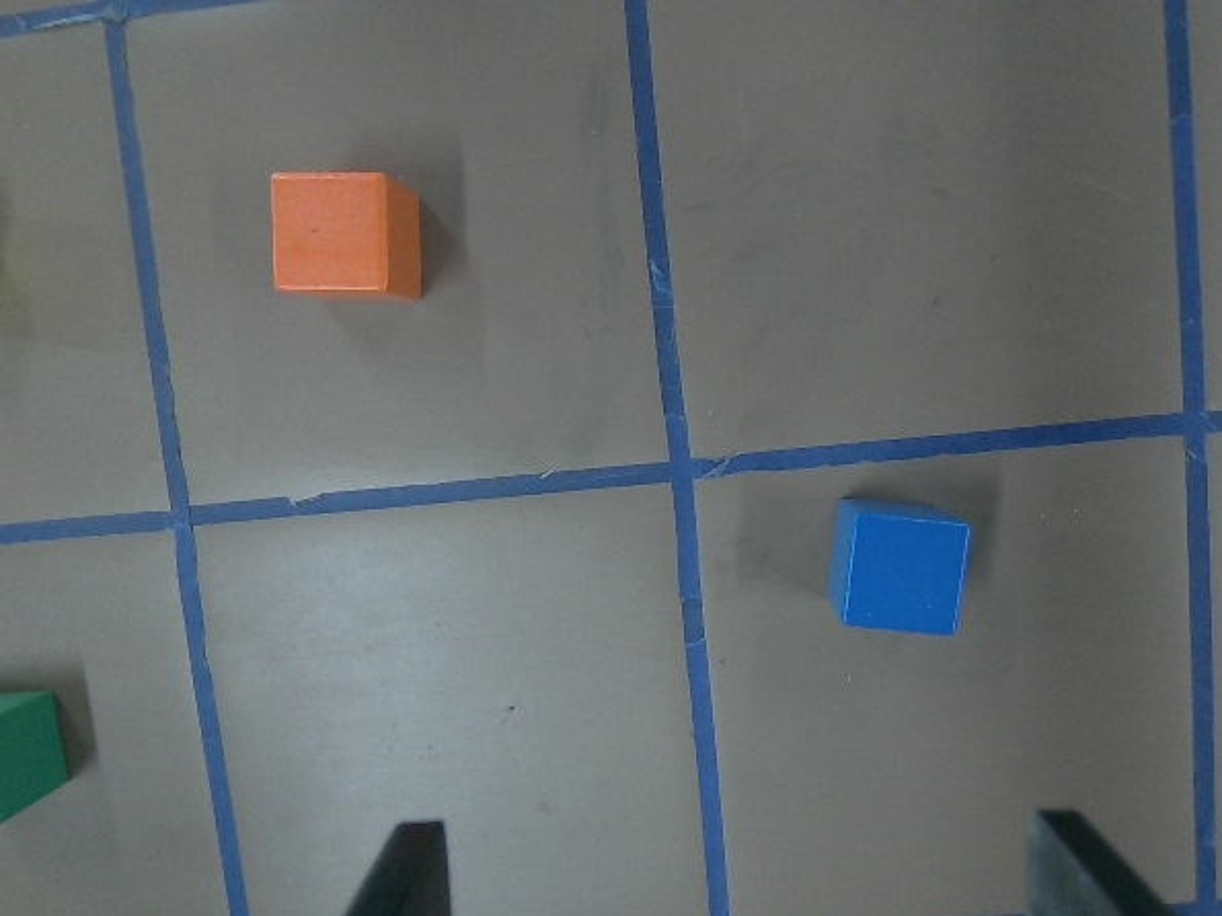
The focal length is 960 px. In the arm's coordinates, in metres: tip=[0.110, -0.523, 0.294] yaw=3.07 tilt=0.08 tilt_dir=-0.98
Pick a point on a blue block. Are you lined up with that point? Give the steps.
Blue block: pixel (900, 555)
Spot straight below the gripper: (719, 583)
Error right in the image: about 0.075 m
Error up in the image: about 0.019 m
Image right, in the arm's axes = (cos(yaw), sin(yaw)) = (cos(3.07), sin(3.07)) = (-0.997, 0.072)
Image up, in the arm's axes = (-sin(yaw), cos(yaw)) = (-0.072, -0.997)
Move = error right * image right + error up * image up = 0.075 * (-0.997, 0.072) + 0.019 * (-0.072, -0.997) = (-0.076, -0.014) m
New position = tip + move = (0.110, -0.523) + (-0.076, -0.014) = (0.034, -0.537) m
Length of the move = sqrt((-0.076)^2 + (-0.014)^2) = 0.077 m
Lined up (within 0.02 m)? 0.077 >= 0.02, so no
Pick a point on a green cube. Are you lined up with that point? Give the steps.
Green cube: pixel (33, 769)
Spot straight below the gripper: (719, 583)
Error right in the image: about -0.334 m
Error up in the image: about -0.083 m
Image right, in the arm's axes = (cos(yaw), sin(yaw)) = (cos(3.07), sin(3.07)) = (-0.997, 0.072)
Image up, in the arm's axes = (-sin(yaw), cos(yaw)) = (-0.072, -0.997)
Move = error right * image right + error up * image up = -0.334 * (-0.997, 0.072) + (-0.083) * (-0.072, -0.997) = (0.339, 0.059) m
New position = tip + move = (0.110, -0.523) + (0.339, 0.059) = (0.449, -0.464) m
Length of the move = sqrt(0.339^2 + 0.059^2) = 0.344 m
Lined up (within 0.02 m)? 0.344 >= 0.02, so no
